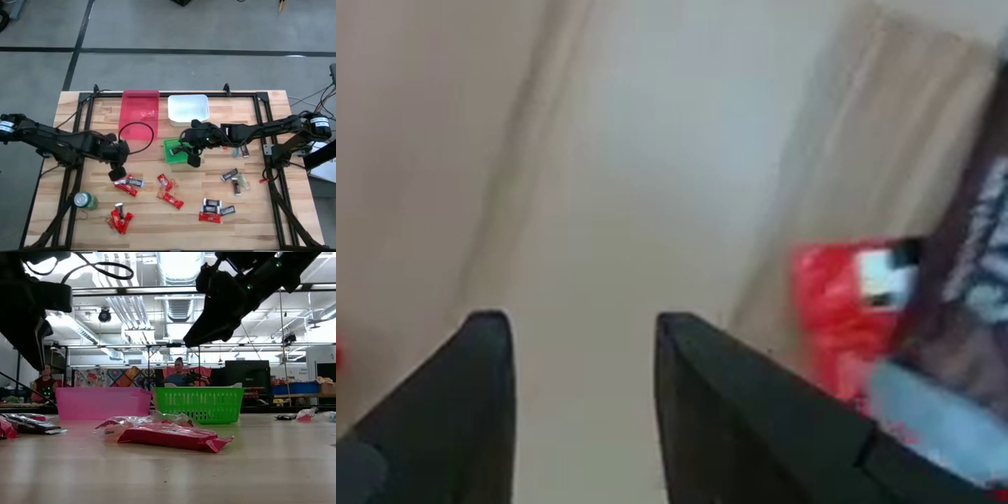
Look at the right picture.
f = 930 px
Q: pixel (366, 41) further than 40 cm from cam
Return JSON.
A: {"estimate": false}
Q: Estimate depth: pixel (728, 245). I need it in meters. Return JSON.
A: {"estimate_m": 0.201}
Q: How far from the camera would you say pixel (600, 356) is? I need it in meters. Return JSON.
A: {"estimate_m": 0.199}
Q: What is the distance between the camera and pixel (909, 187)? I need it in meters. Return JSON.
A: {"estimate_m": 0.206}
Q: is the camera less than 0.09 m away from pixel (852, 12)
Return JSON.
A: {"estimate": false}
